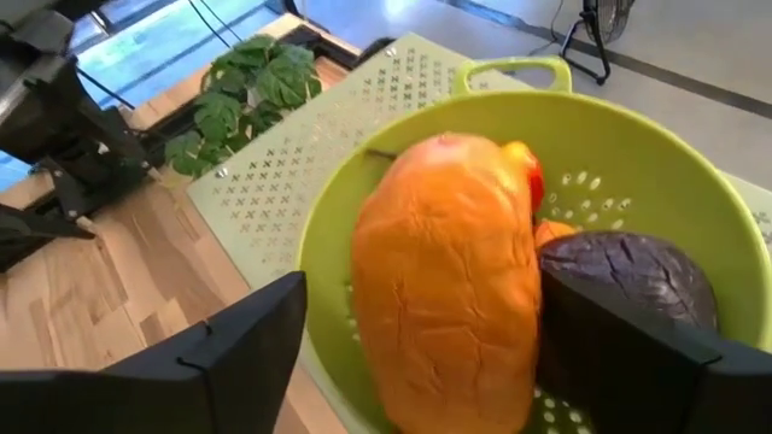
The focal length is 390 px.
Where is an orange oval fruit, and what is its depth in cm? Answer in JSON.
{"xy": [446, 283], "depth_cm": 9.2}
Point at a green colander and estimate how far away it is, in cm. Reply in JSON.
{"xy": [334, 220], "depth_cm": 16.6}
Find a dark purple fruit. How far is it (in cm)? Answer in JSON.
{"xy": [627, 283], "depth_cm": 10.7}
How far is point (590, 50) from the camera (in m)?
1.743
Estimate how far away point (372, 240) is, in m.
0.097
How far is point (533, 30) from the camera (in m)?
1.924
